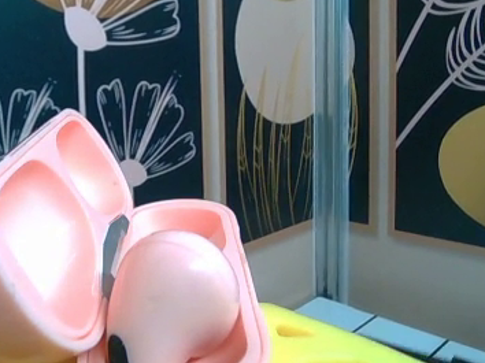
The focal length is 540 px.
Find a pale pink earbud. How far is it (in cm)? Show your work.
Pixel: (174, 302)
Endpoints: (108, 308), (239, 308)
Apparent size = 239 - 108 = 131 px
Real size: about 1.6 cm
Distance from the camera = focal length * real size / apparent size = 540 * 1.6 / 131 = 6.6 cm
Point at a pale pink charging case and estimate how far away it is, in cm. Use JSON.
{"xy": [10, 260], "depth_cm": 5.7}
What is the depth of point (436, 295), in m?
0.79
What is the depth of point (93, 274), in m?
0.07
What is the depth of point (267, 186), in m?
0.80
